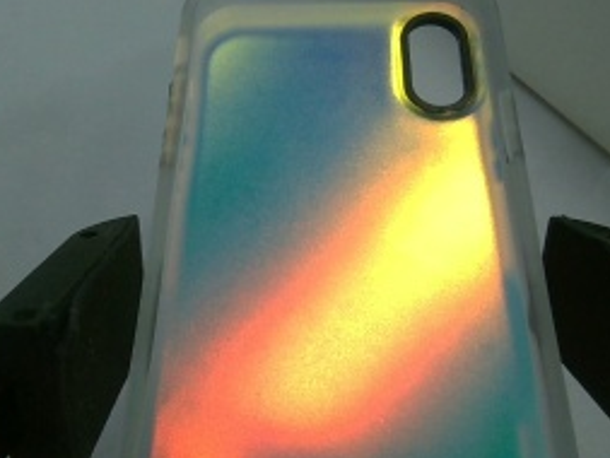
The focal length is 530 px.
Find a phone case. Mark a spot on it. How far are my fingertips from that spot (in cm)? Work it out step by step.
Where the fingertips would meet: at (333, 250), depth ≈ 11.2 cm
Phone case: at (343, 302), depth ≈ 8.3 cm
Forward = object depth - fingertip depth = 8.3 - 11.2 = -2.9 cm
Right of the fingertips ≈ -0.1 cm
Down from the fingertips ≈ 0.8 cm
Distance = √(forward² + right² + down²) = √((-2.9)² + (-0.1)² + 0.8²) = 3.0 cm
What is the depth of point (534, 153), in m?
0.26
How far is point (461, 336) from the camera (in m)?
0.08
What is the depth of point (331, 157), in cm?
9.6
